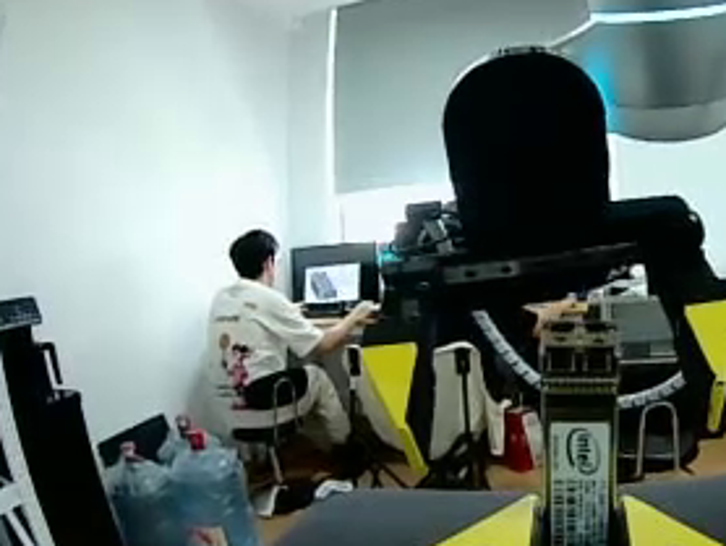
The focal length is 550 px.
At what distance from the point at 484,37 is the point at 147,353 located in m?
2.424

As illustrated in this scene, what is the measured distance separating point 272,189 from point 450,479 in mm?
2187

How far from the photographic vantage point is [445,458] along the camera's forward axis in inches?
71.30

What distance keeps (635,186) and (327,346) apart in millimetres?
1752

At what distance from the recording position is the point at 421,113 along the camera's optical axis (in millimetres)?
3112

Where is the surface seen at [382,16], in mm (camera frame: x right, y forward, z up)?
(16, 3214, 1580)

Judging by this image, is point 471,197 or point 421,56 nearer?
point 471,197

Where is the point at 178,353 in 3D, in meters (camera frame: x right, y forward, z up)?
(-0.956, 2.661, -0.378)

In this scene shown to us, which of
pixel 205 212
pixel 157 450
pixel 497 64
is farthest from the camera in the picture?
pixel 205 212

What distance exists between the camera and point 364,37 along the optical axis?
10.757 feet

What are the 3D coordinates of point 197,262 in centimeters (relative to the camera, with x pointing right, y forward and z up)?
(-89.2, 282.4, 5.9)

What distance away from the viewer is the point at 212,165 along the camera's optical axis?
9.641 feet

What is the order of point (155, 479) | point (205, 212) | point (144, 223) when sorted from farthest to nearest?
1. point (205, 212)
2. point (144, 223)
3. point (155, 479)

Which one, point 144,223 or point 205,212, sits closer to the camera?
point 144,223

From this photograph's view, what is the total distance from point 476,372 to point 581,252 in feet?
5.076

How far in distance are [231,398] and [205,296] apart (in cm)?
80.2

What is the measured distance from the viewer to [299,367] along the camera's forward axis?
229.5 cm

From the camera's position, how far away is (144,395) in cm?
240.9

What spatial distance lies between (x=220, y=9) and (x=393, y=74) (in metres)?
1.142

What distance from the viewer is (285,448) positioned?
2.601 m

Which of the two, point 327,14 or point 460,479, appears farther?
point 327,14

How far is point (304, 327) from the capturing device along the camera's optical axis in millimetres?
2269

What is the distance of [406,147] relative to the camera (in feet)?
10.394
